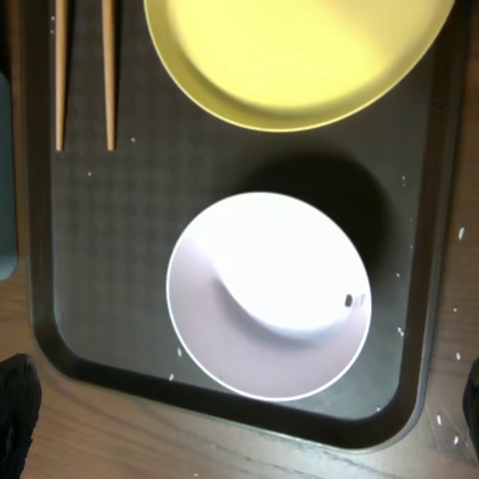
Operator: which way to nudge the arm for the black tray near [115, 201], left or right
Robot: The black tray near [115, 201]? left.
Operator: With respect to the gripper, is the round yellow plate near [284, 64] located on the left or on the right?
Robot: Right, that's it.
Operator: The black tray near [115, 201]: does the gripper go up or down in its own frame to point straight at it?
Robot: Move down.
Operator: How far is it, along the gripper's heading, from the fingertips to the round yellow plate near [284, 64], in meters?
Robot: 0.215 m or so.
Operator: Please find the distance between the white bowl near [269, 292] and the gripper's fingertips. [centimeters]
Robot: Around 19.2 cm to the white bowl near [269, 292].
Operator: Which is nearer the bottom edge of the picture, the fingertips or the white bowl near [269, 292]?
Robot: The fingertips are closer to the bottom edge than the white bowl near [269, 292].
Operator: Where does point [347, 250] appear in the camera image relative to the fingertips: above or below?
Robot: In the camera image, point [347, 250] is above the fingertips.
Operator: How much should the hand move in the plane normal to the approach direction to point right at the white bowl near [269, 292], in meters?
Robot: The gripper should go 0.014 m to the right and 0.080 m down.
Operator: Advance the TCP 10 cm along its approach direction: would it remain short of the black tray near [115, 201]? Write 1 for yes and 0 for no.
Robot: 1
